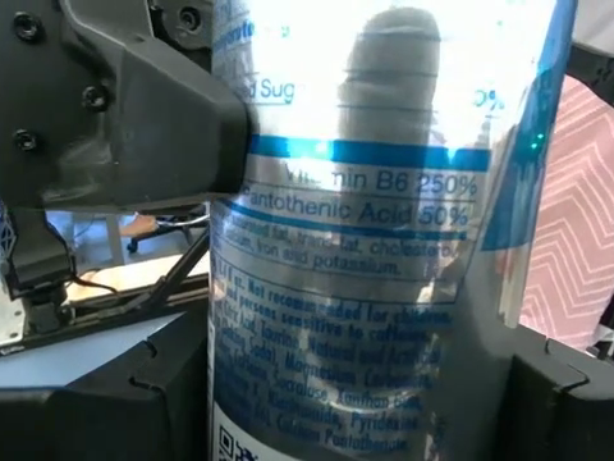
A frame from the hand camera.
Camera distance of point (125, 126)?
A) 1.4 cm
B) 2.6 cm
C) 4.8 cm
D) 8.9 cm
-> D)
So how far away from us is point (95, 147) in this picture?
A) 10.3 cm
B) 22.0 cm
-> A)
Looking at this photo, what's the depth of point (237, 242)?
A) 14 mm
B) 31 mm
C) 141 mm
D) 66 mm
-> D)
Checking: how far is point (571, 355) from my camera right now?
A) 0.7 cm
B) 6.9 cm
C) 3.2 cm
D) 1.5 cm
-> B)
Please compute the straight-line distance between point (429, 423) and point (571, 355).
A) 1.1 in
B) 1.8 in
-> A)
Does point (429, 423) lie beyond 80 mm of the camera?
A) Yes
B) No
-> B)
